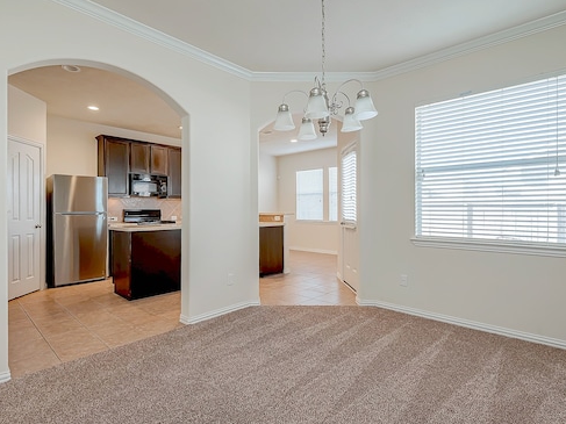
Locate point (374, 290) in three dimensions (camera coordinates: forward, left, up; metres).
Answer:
(4.08, -1.06, -0.93)

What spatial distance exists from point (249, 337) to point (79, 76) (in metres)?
3.47

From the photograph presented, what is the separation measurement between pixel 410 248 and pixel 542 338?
1.27 meters

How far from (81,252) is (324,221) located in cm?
572

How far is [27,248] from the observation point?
13.8ft

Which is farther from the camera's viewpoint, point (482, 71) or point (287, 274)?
point (287, 274)

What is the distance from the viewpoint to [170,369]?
233cm

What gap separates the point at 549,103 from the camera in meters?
3.06

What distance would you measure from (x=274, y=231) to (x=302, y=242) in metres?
3.60

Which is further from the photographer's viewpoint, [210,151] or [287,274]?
[287,274]

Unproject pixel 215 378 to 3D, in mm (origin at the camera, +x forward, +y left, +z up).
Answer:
(2261, 473, -1135)

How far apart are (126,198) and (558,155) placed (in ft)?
19.8

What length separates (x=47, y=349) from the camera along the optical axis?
2.59 meters

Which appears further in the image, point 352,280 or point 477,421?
point 352,280

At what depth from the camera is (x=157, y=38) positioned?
2.87 m

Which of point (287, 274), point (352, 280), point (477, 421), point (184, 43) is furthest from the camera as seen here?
point (287, 274)

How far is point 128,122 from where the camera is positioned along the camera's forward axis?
5536mm

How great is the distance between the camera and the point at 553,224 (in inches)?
121

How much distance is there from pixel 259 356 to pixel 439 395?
1.22m

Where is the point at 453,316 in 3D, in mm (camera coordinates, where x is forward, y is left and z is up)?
(3574, -1693, -1045)

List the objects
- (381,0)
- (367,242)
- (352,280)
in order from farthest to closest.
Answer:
1. (352,280)
2. (367,242)
3. (381,0)

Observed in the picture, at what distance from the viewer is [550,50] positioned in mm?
3021

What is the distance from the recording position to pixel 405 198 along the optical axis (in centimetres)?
384
